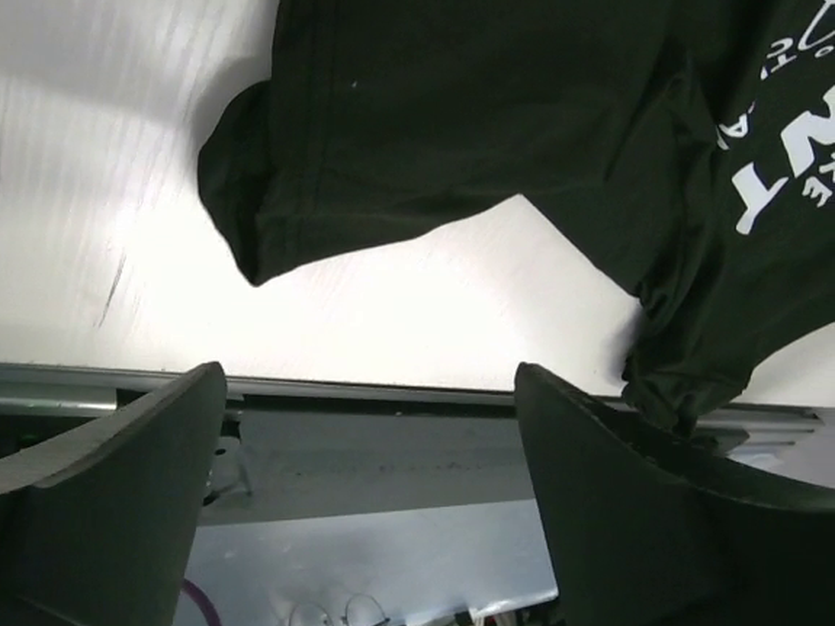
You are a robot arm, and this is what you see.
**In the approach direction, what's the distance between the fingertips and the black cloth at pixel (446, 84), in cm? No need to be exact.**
8

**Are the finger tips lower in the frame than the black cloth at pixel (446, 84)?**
yes

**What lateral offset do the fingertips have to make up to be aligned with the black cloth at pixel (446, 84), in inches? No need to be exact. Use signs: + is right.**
1

